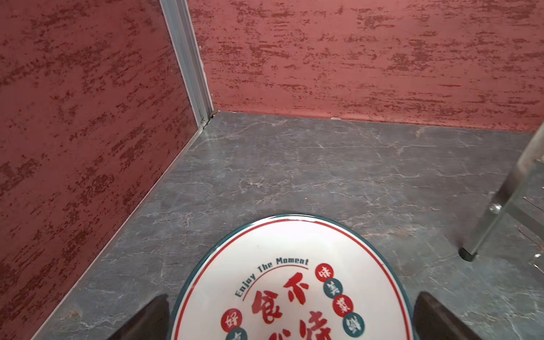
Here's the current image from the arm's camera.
further back: the surface at [274, 107] or the surface at [76, 311]:
the surface at [274, 107]
further back: the surface at [1, 266] or the surface at [270, 21]:
the surface at [270, 21]
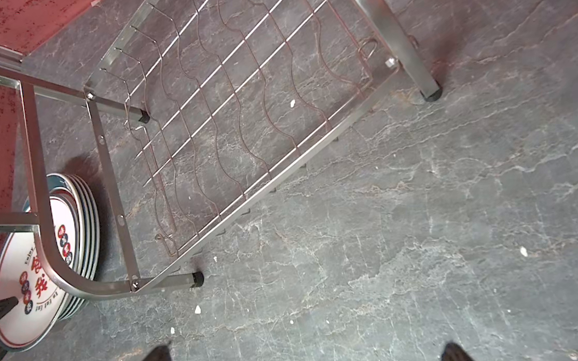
further back: the surface at [216, 215] or the surface at [509, 79]:
the surface at [216, 215]
